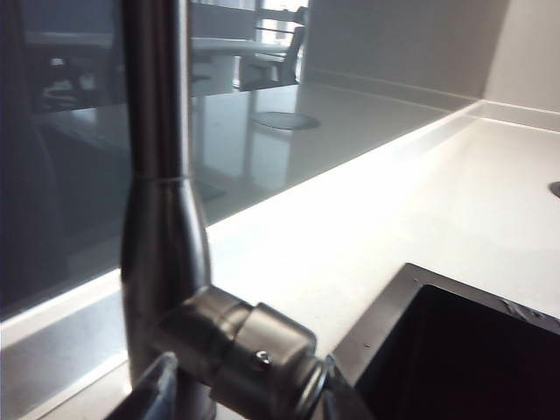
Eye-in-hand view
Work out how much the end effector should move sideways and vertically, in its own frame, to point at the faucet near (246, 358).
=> 0.6 centimetres left / 4.0 centimetres down
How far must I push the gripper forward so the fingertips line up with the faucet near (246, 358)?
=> 3.8 centimetres
